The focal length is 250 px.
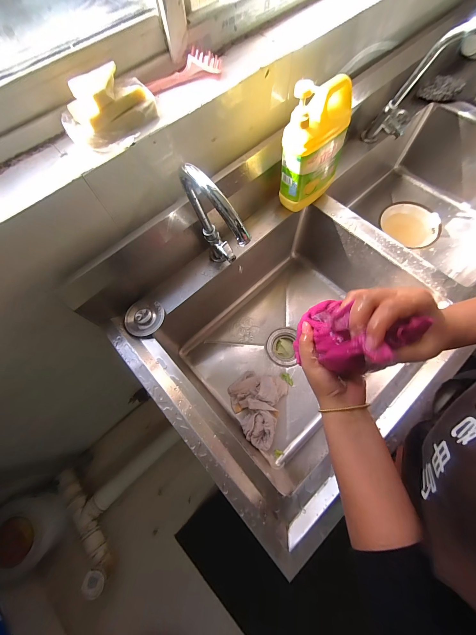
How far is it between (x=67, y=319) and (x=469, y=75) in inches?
59.81

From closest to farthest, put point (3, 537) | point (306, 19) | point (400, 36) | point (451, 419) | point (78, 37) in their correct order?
point (451, 419) < point (78, 37) < point (306, 19) < point (400, 36) < point (3, 537)

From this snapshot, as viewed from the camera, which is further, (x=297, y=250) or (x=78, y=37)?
(x=297, y=250)

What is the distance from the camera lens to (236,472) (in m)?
0.434

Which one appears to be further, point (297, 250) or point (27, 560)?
point (27, 560)

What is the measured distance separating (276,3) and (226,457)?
833mm

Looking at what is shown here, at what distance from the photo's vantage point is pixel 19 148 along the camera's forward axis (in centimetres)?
37.8

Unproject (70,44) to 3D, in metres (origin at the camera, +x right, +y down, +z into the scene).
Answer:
(-0.236, -0.384, 0.356)

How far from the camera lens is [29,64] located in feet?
1.128

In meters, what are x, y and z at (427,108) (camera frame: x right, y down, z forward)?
(0.590, -0.651, 0.788)

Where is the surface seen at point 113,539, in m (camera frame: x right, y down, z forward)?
(-0.508, 0.906, 1.032)

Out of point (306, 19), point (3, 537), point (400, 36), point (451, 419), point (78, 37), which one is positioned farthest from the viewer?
point (3, 537)

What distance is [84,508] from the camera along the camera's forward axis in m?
1.066

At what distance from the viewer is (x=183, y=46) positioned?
1.386 feet

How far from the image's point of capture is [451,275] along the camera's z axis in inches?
31.86

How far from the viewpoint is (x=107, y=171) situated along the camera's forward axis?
390 millimetres

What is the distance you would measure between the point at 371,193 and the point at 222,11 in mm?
748

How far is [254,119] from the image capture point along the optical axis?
1.728 feet

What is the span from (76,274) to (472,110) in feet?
3.872

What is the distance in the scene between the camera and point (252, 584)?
1.065 metres

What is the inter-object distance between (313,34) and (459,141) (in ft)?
2.001

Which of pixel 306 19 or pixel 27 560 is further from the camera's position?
pixel 27 560

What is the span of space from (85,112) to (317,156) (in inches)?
16.20
